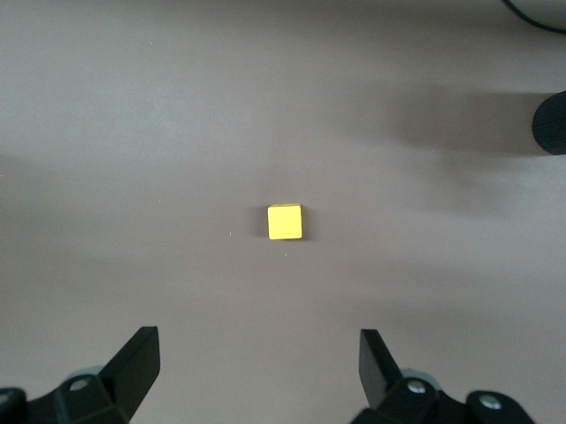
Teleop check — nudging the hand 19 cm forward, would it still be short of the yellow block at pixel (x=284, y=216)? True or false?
true

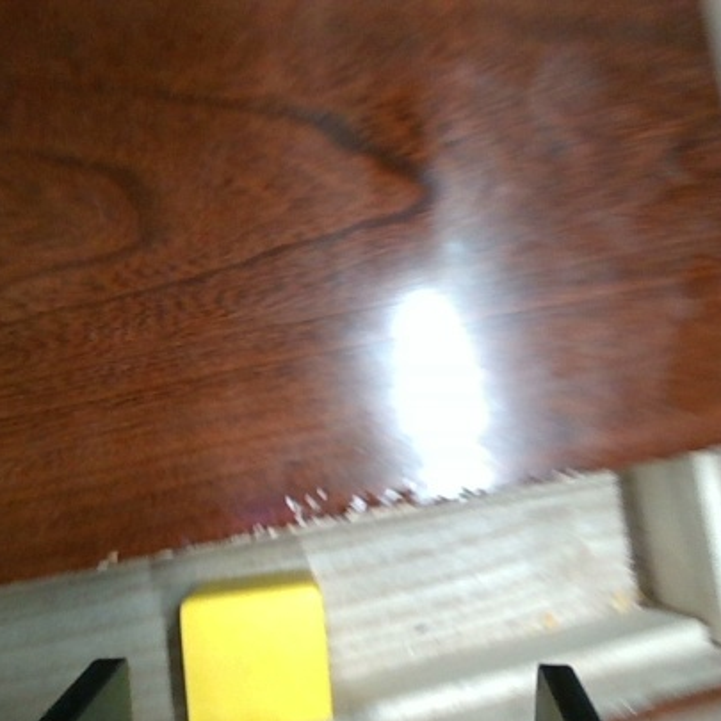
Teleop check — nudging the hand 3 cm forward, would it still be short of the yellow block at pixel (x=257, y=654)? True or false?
true

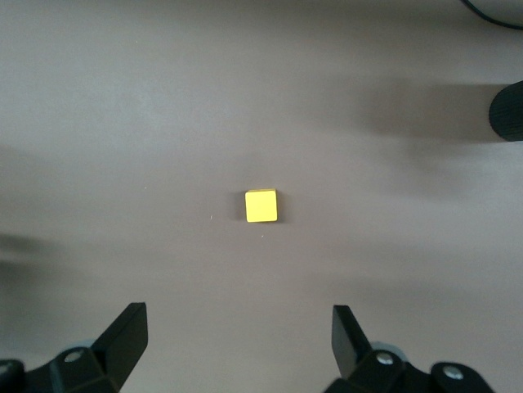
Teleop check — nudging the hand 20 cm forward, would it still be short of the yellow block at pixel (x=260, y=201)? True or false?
true

